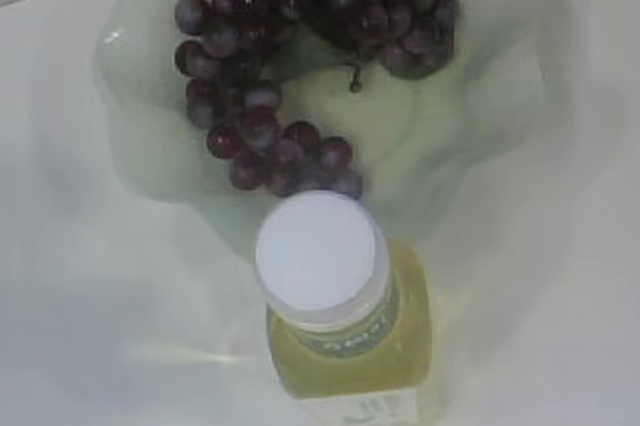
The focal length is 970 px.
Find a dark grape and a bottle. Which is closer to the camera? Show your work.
Dark grape: pixel (226, 145), depth ≈ 49.9 cm
Bottle: pixel (345, 290), depth ≈ 28.5 cm
Depths: 28.5 < 49.9
Answer: bottle
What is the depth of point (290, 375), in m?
0.359
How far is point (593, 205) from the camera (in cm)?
48.7
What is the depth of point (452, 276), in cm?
49.1
